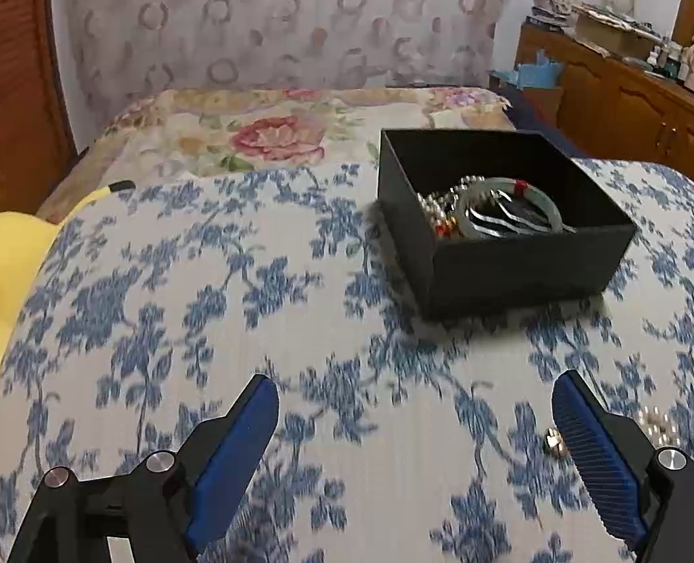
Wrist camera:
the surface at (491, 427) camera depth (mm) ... 168
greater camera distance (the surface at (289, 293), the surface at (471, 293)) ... surface at (289, 293)
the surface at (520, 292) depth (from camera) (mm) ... 208
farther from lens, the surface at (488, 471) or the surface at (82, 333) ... surface at (82, 333)
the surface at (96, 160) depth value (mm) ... 890
